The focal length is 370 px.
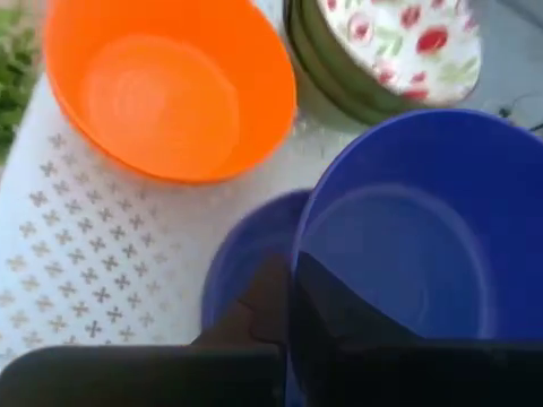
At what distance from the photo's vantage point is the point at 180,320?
0.621 ft

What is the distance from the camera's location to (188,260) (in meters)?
0.200

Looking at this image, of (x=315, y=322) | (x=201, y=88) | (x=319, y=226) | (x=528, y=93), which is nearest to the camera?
(x=315, y=322)

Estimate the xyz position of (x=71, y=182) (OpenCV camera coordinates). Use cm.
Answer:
(-10.1, -1.1, 18.0)

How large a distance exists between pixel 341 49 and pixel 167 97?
0.100 m

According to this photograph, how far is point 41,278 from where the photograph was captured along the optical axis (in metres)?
0.164

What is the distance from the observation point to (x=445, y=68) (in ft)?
0.778

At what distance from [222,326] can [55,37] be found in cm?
14.7

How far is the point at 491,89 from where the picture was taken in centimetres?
211.0

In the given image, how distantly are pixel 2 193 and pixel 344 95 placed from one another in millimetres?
178

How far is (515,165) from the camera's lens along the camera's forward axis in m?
0.140

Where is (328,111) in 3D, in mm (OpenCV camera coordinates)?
(33, -54, 220)

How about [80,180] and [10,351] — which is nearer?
[10,351]

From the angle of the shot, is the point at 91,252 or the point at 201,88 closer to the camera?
the point at 91,252

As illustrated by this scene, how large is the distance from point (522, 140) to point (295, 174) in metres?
0.135

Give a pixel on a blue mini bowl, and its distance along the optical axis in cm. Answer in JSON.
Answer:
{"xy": [436, 226], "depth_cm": 15.7}

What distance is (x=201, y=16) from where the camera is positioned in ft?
0.664

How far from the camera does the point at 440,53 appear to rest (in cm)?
24.3
